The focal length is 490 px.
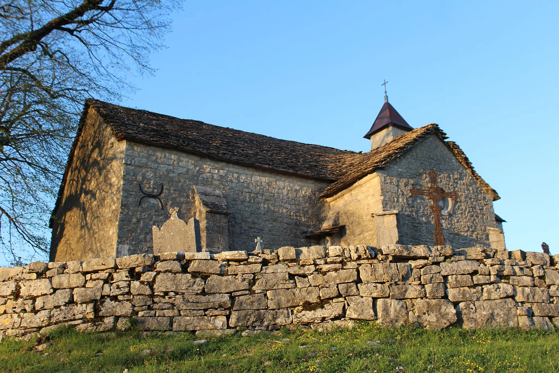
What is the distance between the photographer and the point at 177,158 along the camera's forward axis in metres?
13.8

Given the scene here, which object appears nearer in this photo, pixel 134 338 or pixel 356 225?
pixel 134 338

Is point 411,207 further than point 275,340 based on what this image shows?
Yes

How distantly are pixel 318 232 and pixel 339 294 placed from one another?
7.30 metres

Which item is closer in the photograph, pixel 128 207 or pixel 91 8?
pixel 128 207

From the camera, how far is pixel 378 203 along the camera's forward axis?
543 inches

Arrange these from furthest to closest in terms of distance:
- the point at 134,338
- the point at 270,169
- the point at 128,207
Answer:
1. the point at 270,169
2. the point at 128,207
3. the point at 134,338

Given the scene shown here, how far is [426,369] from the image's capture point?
612 cm

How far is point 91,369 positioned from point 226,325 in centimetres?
203

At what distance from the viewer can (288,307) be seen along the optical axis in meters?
7.69

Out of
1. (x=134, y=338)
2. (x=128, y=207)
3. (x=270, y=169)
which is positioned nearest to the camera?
(x=134, y=338)

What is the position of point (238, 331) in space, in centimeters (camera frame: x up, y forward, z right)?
(-219, 741, -62)

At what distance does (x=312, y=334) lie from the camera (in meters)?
7.26

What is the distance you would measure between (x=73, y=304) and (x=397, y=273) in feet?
16.4

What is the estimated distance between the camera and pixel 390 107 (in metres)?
23.8

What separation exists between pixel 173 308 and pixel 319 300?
2262 millimetres

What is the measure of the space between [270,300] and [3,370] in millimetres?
3715

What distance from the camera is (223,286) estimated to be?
7.62 meters

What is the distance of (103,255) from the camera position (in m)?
12.5

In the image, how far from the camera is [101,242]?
12.8 m

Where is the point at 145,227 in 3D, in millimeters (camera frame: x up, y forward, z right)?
(-1046, 12578, -3436)

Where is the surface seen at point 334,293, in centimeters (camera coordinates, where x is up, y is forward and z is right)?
(-167, 768, 87)

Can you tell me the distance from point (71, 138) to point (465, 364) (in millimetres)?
11838
